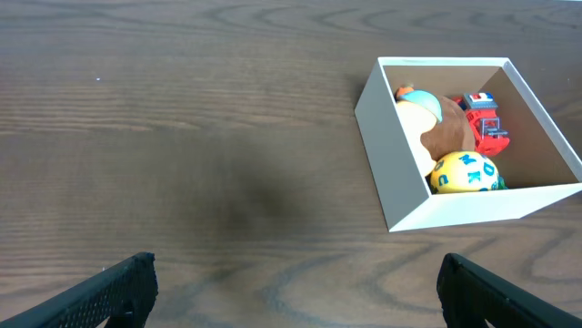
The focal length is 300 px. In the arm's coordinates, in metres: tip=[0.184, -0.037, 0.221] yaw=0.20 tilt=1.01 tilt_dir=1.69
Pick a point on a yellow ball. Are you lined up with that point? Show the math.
Yellow ball: at (466, 172)
Spot straight below the gripper: (263, 319)
Offset right in the image ≈ 0.205 m
Offset up in the image ≈ 0.137 m
Image right, in the arm's axes = (cos(yaw), sin(yaw)) = (cos(0.20), sin(0.20)) = (0.980, 0.199)
Image up, in the arm's axes = (-sin(yaw), cos(yaw)) = (-0.199, 0.980)
Move = offset right · image right + offset up · image up = 0.205 · (0.980, 0.199) + 0.137 · (-0.199, 0.980) = (0.174, 0.175) m
Goal = tip + move = (0.184, -0.037) + (0.174, 0.175) = (0.358, 0.138) m
Length of the move = √(0.174² + 0.175²) = 0.247 m
Lined up (within 0.02 m)? 0.247 ≥ 0.02, so no
